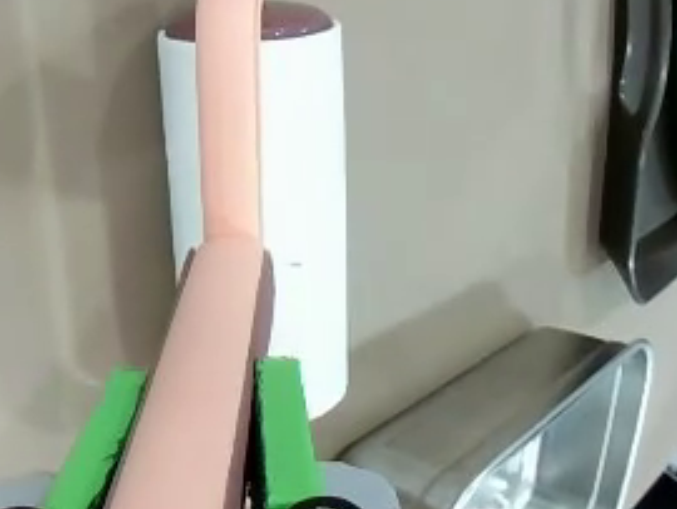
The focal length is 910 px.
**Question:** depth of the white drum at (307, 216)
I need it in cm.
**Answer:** Around 20.6 centimetres.

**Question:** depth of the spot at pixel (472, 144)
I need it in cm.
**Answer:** Around 34.5 centimetres.

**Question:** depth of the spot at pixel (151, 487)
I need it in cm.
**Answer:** Around 11.6 centimetres.

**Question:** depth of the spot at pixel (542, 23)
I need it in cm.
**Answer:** Around 37.0 centimetres.

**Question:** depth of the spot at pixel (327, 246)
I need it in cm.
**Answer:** Around 21.3 centimetres.

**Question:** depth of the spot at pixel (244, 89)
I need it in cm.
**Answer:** Around 17.4 centimetres.

